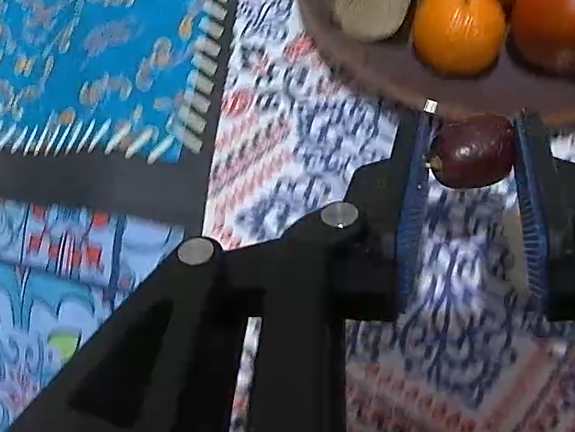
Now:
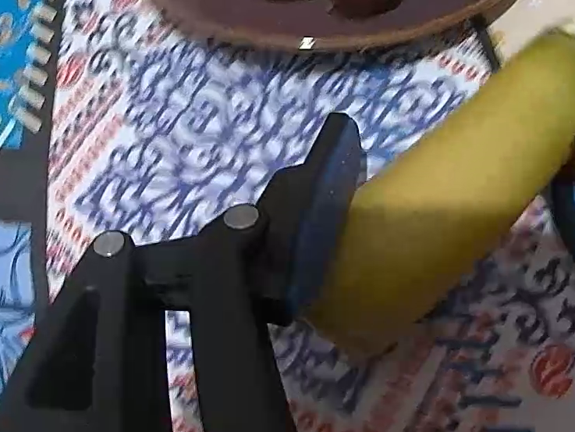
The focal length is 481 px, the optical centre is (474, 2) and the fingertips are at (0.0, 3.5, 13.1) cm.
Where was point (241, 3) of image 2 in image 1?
[416, 76]
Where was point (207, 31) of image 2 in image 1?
[379, 92]
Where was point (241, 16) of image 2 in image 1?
[420, 87]
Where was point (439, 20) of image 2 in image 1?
[574, 109]
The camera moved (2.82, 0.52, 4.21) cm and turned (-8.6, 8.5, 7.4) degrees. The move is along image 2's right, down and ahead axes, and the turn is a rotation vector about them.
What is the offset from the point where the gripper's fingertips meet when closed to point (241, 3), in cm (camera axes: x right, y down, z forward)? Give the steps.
Match in image 1: (416, 76)
Lens distortion: too large to triangulate
Depth by eye ≈ 14.6 cm
Right of the camera ≈ -7.7 cm
Down from the camera ≈ 0.0 cm
From the fingertips = (right, down, depth) − fingertips = (-7.7, 0.0, 14.6) − (0.0, 3.5, 13.1) = (-7.7, -3.5, 1.5) cm
Is that point where the fingertips would close? no
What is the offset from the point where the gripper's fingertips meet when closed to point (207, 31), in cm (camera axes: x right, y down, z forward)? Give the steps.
Match in image 1: (379, 92)
Lens distortion: too large to triangulate
Depth by eye ≈ 12.9 cm
Right of the camera ≈ -8.1 cm
Down from the camera ≈ 0.9 cm
From the fingertips = (right, down, depth) − fingertips = (-8.1, 0.9, 12.9) − (0.0, 3.5, 13.1) = (-8.1, -2.6, -0.2) cm
Is that point where the fingertips would close? no
